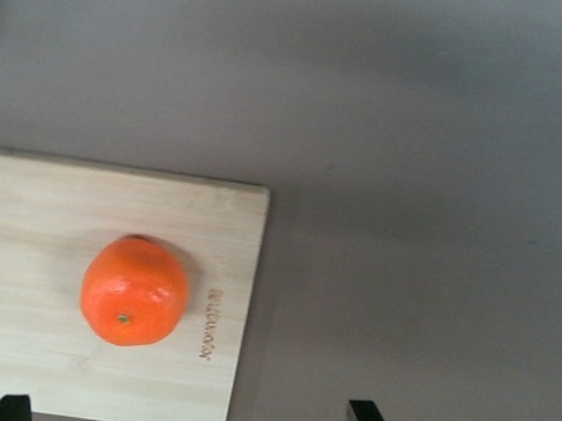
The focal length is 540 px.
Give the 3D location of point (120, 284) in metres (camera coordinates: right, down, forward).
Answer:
(-0.105, 0.048, 0.339)

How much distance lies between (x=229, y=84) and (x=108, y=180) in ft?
0.35

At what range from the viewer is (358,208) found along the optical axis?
15.88 inches

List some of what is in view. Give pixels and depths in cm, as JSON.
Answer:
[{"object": "orange", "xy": [134, 290], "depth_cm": 34.0}]

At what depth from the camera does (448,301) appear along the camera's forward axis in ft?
1.45

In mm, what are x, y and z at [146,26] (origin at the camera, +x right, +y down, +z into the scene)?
(-87, -118, 339)

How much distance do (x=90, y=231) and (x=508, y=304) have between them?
1.101ft

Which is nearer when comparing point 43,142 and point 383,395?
point 43,142

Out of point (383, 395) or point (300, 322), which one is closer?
point (300, 322)

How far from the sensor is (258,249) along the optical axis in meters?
0.40

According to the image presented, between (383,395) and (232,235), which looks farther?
(383,395)

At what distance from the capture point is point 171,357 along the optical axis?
43.3 cm

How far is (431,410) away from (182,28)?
15.30 inches

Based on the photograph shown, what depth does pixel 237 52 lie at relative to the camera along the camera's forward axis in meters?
0.35

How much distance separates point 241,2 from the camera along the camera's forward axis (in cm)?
33.8

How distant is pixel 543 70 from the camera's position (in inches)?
14.67

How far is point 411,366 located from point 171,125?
28.8 cm

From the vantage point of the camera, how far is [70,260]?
389mm
